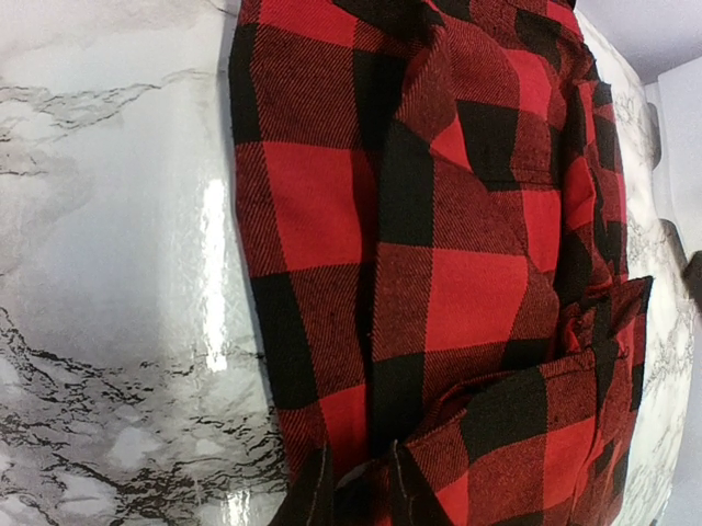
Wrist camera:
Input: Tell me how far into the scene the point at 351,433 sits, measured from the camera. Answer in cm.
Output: 10.8
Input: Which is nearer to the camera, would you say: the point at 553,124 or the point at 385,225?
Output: point at 385,225
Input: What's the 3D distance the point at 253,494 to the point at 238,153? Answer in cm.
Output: 10.4
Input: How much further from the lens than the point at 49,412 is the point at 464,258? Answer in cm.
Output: 4.6
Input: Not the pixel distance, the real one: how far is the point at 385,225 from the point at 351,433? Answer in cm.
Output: 6.5
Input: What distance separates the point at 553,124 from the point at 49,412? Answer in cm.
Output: 24.4
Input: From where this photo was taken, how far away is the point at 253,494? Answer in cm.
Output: 10.0
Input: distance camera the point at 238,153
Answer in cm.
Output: 9.5
